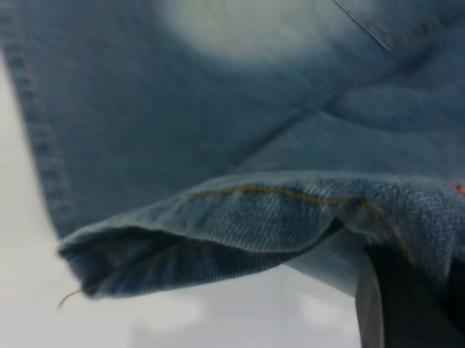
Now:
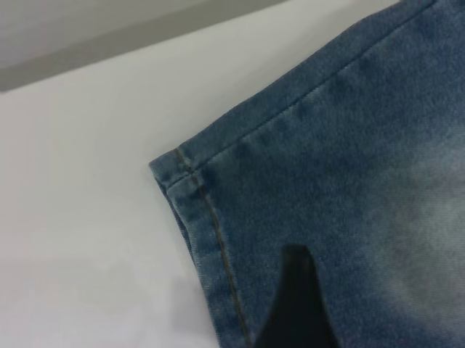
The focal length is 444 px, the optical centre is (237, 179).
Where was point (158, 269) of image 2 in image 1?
out of view
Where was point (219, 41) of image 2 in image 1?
out of view
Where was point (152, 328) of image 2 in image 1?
out of view
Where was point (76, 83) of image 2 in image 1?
out of view
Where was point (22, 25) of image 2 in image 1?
out of view
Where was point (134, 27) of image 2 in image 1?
out of view
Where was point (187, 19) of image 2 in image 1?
out of view
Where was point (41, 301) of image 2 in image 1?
out of view
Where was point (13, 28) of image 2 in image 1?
out of view
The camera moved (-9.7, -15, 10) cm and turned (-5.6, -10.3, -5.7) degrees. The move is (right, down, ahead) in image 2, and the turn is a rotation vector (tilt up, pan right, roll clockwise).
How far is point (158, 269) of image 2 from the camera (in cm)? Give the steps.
In image 1: out of view, so can't triangulate
Depth ≈ 24.1 cm
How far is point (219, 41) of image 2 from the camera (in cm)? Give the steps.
In image 1: out of view, so can't triangulate
Depth ≈ 25.7 cm
